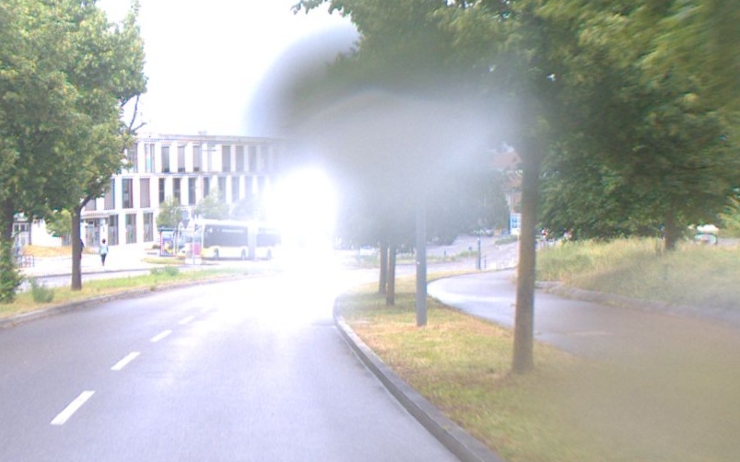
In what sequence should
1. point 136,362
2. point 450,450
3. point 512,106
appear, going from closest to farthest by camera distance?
point 450,450 → point 512,106 → point 136,362

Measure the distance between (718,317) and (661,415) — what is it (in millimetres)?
13855

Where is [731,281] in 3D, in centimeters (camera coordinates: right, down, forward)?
(604, 81, 2577)

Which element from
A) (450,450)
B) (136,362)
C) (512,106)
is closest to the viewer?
(450,450)

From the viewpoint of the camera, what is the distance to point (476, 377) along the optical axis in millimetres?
15974

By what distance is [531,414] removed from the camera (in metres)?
13.0

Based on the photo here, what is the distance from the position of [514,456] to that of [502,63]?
4270 millimetres

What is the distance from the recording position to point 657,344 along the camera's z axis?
2008 cm

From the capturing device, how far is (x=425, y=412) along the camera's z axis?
45.5 ft

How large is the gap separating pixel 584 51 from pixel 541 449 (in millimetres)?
4583

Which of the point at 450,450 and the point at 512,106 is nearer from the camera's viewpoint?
the point at 450,450

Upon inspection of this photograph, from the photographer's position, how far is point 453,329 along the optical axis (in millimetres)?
25418

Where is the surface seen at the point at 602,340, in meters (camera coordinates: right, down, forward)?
(3.25, 1.47, 21.45)

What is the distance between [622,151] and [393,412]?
3244mm

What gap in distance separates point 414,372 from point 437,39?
373 cm

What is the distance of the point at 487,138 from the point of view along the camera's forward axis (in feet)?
51.8

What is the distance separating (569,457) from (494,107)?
4.08 meters

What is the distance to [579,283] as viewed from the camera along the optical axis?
40.8 metres

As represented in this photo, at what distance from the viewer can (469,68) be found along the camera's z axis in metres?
15.3

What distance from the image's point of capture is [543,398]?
1406cm

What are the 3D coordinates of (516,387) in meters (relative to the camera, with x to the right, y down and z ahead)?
(1.44, 1.48, 14.94)

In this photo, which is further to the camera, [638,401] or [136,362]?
[136,362]
